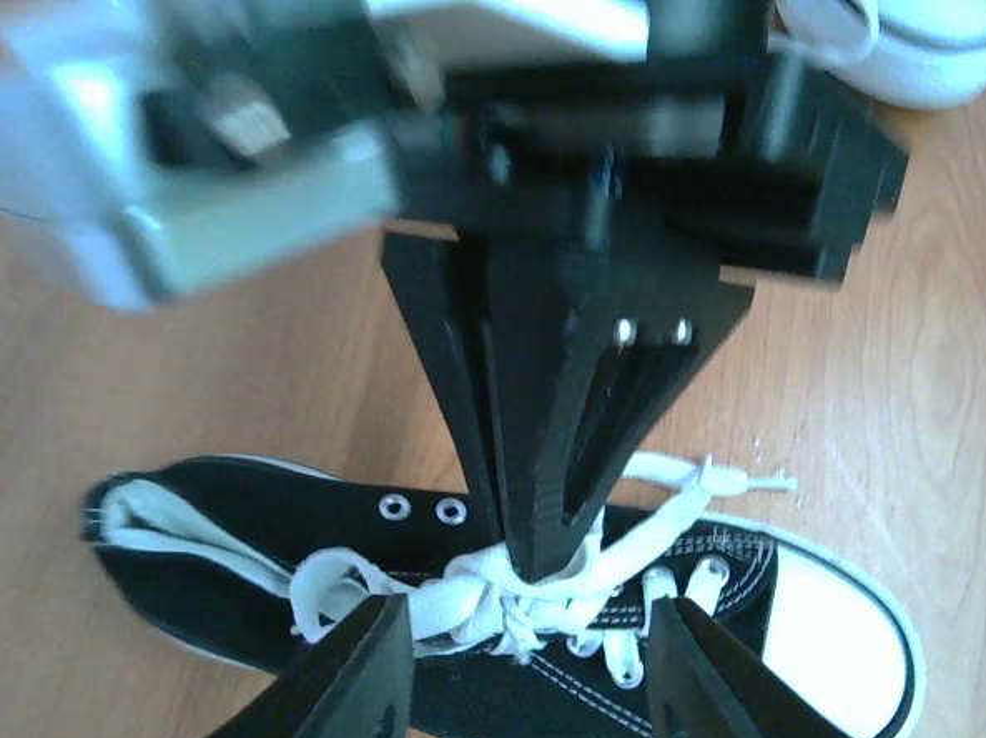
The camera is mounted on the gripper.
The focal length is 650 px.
After the wrist spins the camera 180 degrees about its viewing axis, where does the shoe seen at (241, 555) appear, left or right? Answer in JSON.
=> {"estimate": "right"}
Excluding the object nearer the left edge of the view, which one remains, the shoe seen at (241, 555) or the metal eyelet seen at (393, 507)? Answer in JSON.
=> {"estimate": "the metal eyelet"}
